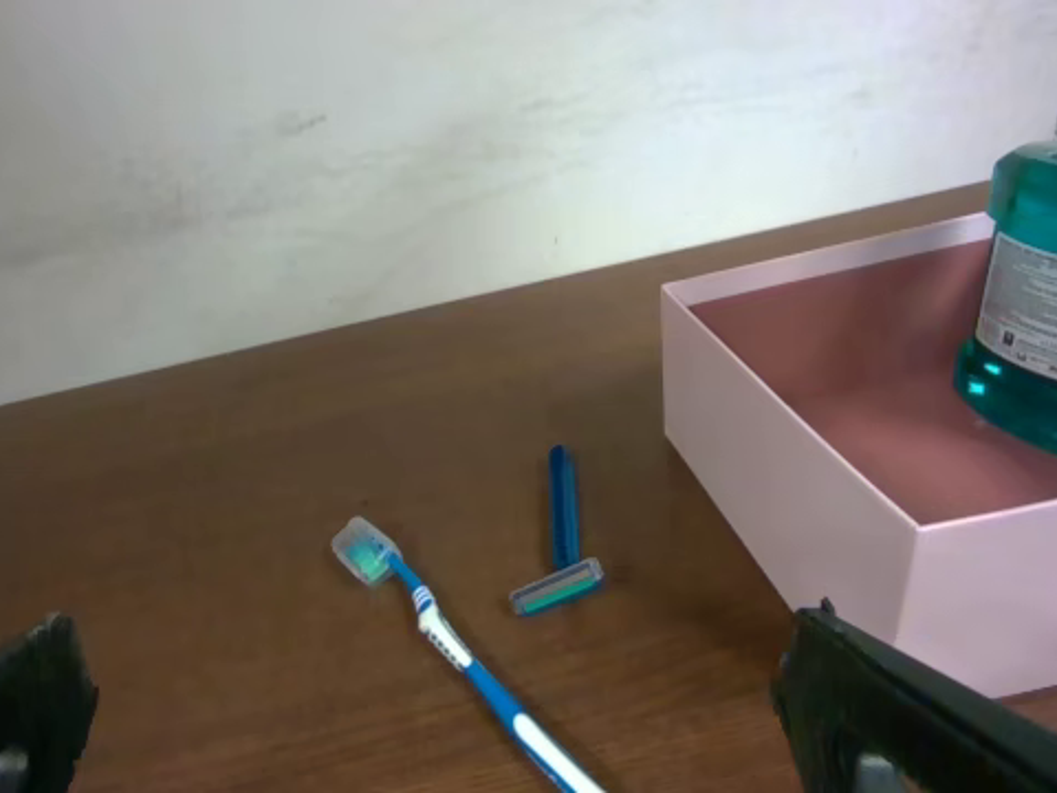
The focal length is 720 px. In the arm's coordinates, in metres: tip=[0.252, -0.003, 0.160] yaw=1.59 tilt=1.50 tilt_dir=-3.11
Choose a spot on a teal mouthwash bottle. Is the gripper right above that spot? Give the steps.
Teal mouthwash bottle: at (1051, 353)
Where the gripper would land: below the picture
Error right in the picture ≈ 0.258 m
Error up in the picture ≈ 0.222 m
Picture right, in the arm's axes = (cos(yaw), sin(yaw)) = (cos(1.59), sin(1.59)) = (-0.019, 1.000)
Picture up, in the arm's axes = (-sin(yaw), cos(yaw)) = (-1.000, -0.019)
Move = error right · picture right + error up · picture up = 0.258 · (-0.019, 1.000) + 0.222 · (-1.000, -0.019) = (-0.227, 0.254) m
Goal = tip + move = (0.252, -0.003) + (-0.227, 0.254) = (0.025, 0.251) m
Length of the move = √((-0.227)² + 0.254²) = 0.341 m
Lined up (within 0.02 m)? 0.341 ≥ 0.02, so no
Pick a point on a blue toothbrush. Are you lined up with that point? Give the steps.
Blue toothbrush: at (362, 547)
Where the gripper would land: below the picture
Error right in the picture ≈ -0.069 m
Error up in the picture ≈ 0.205 m
Picture right, in the arm's axes = (cos(yaw), sin(yaw)) = (cos(1.59), sin(1.59)) = (-0.019, 1.000)
Picture up, in the arm's axes = (-sin(yaw), cos(yaw)) = (-1.000, -0.019)
Move = error right · picture right + error up · picture up = -0.069 · (-0.019, 1.000) + 0.205 · (-1.000, -0.019) = (-0.204, -0.073) m
Goal = tip + move = (0.252, -0.003) + (-0.204, -0.073) = (0.048, -0.076) m
Length of the move = √((-0.204)² + (-0.073)²) = 0.217 m
Lined up (within 0.02 m)? 0.217 ≥ 0.02, so no
